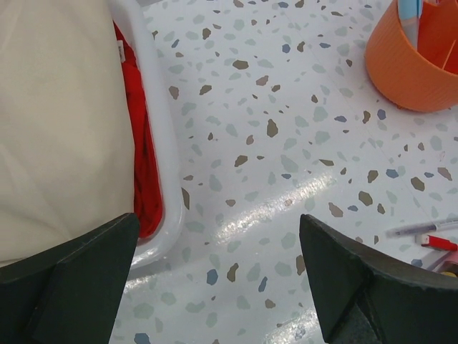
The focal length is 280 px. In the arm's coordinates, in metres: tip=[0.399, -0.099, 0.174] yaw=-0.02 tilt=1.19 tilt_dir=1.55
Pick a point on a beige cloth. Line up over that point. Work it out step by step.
Beige cloth: pixel (67, 141)
Going straight down, the gripper lands at: (220, 248)
Error right in the picture: about -0.106 m
Error up in the picture: about 0.059 m
Picture right, in the arm's axes = (cos(yaw), sin(yaw)) = (cos(-0.02), sin(-0.02)) = (1.000, -0.020)
Picture up, in the arm's axes = (-sin(yaw), cos(yaw)) = (0.020, 1.000)
Move = error right * picture right + error up * picture up = -0.106 * (1.000, -0.020) + 0.059 * (0.020, 1.000) = (-0.105, 0.061) m
Goal = tip + move = (0.399, -0.099) + (-0.105, 0.061) = (0.294, -0.038) m
Length of the move = sqrt((-0.105)^2 + 0.061^2) = 0.121 m
Lined up already (within 0.02 m)? 0.121 >= 0.02, so no
